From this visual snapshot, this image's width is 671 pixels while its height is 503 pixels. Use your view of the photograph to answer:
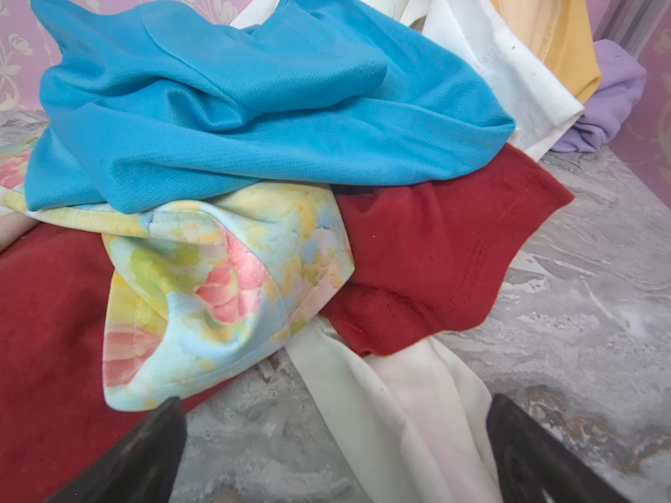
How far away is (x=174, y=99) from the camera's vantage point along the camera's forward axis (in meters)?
0.148

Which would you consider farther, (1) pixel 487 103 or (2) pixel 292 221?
(1) pixel 487 103

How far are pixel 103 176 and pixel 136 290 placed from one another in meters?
0.052

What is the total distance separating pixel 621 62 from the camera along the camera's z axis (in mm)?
281

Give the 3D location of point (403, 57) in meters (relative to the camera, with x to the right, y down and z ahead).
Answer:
(0.042, -0.113, 0.185)

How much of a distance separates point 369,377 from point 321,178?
92 millimetres

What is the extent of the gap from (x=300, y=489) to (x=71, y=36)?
252 mm

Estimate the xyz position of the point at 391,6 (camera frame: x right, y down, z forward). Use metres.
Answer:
(0.040, -0.166, 0.214)

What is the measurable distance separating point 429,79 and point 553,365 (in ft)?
0.557

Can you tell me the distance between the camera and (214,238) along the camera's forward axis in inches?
5.76

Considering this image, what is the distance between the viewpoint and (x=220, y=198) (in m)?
0.157

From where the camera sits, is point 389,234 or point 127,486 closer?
point 127,486

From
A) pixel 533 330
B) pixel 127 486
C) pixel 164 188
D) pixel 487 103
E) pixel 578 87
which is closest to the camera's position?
pixel 127 486

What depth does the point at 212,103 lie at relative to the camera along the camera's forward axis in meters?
0.154

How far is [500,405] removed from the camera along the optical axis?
0.086 metres

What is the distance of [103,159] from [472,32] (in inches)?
7.87

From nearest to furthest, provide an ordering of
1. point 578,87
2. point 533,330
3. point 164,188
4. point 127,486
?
point 127,486 < point 164,188 < point 533,330 < point 578,87

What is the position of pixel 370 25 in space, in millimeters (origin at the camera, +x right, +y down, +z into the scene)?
(23, -137, 192)

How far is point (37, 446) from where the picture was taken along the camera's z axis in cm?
11.8

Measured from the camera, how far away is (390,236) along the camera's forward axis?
17.2 cm

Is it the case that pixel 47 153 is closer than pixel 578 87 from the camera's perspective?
Yes

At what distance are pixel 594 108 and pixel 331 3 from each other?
0.248 m

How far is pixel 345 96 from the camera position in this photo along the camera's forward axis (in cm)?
16.4
